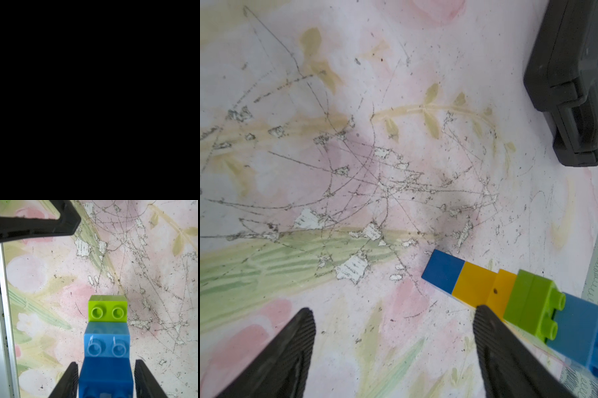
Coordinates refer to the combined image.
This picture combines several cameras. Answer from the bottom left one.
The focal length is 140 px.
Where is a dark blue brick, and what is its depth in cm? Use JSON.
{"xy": [106, 379], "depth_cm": 8.0}
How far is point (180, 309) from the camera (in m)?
0.229
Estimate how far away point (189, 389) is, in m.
0.256
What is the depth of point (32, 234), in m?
0.091
